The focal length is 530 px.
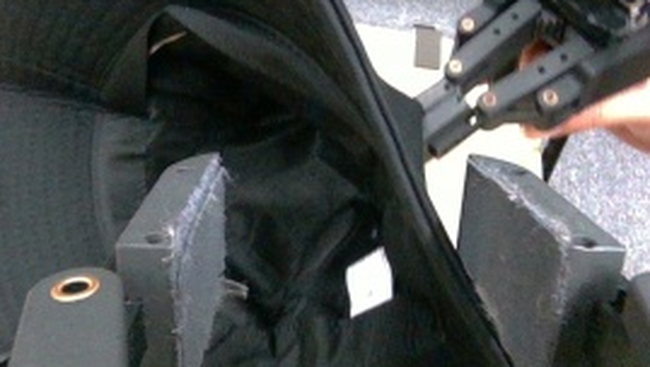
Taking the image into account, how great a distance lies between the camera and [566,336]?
77 millimetres

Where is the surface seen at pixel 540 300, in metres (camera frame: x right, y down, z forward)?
(0.032, 0.017, 0.080)

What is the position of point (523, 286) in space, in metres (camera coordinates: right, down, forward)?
(0.031, 0.016, 0.084)

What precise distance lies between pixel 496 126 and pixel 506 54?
0.125 feet

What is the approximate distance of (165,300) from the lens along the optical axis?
7.2cm

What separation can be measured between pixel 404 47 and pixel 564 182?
0.92 m

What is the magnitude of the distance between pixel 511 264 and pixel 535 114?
0.15 meters

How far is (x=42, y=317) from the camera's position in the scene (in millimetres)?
60

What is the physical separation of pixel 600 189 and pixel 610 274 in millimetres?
1255

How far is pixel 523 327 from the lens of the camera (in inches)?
3.34

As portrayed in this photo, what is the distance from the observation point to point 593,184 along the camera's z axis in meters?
1.20

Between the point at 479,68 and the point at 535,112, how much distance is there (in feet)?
0.11

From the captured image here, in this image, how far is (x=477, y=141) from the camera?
0.37 meters

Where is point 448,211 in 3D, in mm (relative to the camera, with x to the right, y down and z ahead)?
(76, 17, 334)

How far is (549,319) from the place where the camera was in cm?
7.7

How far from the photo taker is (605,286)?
0.07 meters

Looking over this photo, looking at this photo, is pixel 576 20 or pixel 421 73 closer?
pixel 576 20

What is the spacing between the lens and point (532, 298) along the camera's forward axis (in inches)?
3.22

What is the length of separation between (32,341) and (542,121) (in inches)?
8.14
